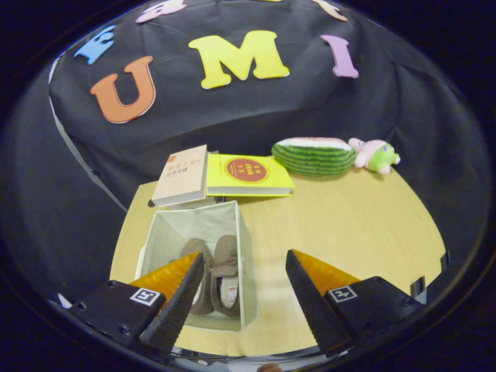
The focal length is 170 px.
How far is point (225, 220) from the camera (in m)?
0.342
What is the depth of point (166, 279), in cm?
9.1
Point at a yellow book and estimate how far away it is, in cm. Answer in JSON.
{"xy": [243, 176], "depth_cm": 48.4}
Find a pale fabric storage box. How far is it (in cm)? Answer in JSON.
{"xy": [206, 222], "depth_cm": 34.8}
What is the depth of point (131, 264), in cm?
39.6
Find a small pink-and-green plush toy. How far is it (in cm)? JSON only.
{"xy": [375, 155], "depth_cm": 41.3}
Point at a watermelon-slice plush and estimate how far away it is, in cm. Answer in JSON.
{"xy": [316, 156], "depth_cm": 46.1}
